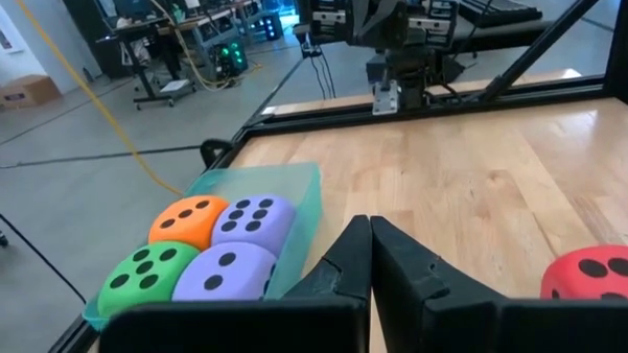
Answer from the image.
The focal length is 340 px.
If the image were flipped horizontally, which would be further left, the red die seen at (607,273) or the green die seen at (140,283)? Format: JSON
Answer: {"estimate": "the red die"}
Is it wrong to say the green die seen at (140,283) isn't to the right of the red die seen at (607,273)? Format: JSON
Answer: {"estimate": "no"}
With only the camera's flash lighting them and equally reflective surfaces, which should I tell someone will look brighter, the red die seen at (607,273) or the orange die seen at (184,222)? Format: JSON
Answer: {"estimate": "the red die"}
